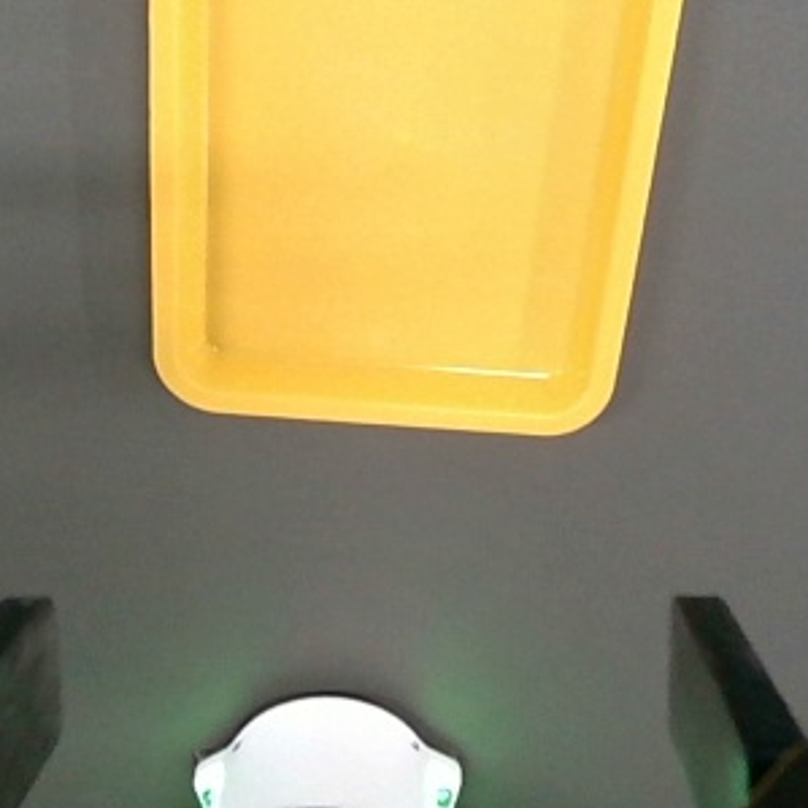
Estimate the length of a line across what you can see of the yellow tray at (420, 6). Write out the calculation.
True size ≈ 26.6 cm
Opposite edges: (152, 93), (655, 143)
Apparent size = √((655 − 152)² + (143 − 93)²) = 505 px
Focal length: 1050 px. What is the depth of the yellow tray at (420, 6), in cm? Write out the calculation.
Distance = focal length × true size ÷ apparent size = 1050 × 26.6 ÷ 505 = 55.3 cm
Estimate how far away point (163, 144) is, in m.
0.555
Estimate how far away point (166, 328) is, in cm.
59.9
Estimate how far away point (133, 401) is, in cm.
64.2
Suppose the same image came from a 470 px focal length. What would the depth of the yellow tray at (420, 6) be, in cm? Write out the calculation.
Distance = focal length × true size ÷ apparent size = 470 × 26.6 ÷ 505 = 24.8 cm
